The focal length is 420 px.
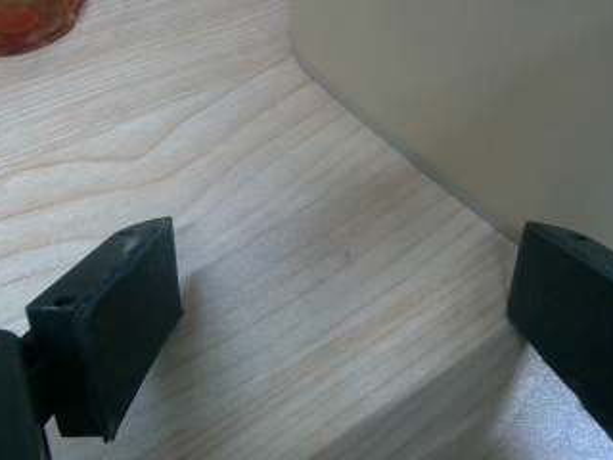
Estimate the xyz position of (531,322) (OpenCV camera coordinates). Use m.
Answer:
(0.047, 0.019, 0.086)

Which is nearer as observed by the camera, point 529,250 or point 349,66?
point 529,250

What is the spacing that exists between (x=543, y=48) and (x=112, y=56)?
0.422 feet

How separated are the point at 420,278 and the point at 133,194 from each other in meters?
0.080

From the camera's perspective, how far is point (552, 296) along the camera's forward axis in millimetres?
79

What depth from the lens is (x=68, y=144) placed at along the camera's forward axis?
12.3 centimetres

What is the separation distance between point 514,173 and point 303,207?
53 mm

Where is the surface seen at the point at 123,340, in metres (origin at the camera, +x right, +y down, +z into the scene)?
(-0.030, 0.018, 0.068)

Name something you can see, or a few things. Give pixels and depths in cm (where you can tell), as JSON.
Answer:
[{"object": "cup", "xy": [2, 16]}, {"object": "tub wall", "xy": [522, 94], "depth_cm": 8.4}]

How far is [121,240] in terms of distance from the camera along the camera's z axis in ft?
0.255

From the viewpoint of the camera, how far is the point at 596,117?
0.249ft

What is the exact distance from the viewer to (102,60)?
0.454ft

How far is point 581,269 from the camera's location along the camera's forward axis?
2.84 inches

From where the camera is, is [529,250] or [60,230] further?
[60,230]

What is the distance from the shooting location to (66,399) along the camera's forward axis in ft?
0.203

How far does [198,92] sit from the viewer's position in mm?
132

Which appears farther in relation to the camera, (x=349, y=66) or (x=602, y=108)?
(x=349, y=66)

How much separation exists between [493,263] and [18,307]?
0.391ft
